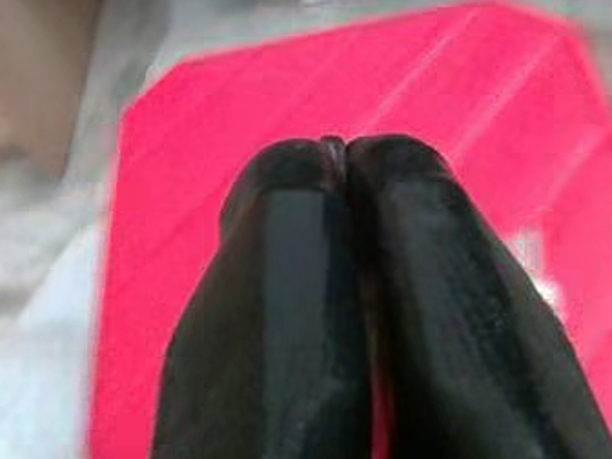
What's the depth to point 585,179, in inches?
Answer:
12.9 inches.
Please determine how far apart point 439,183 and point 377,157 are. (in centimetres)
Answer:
1.0 centimetres.
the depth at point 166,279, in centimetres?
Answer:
35.2 centimetres.
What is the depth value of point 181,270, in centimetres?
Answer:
35.3 centimetres.
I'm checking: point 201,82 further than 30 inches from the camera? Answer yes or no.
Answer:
No.
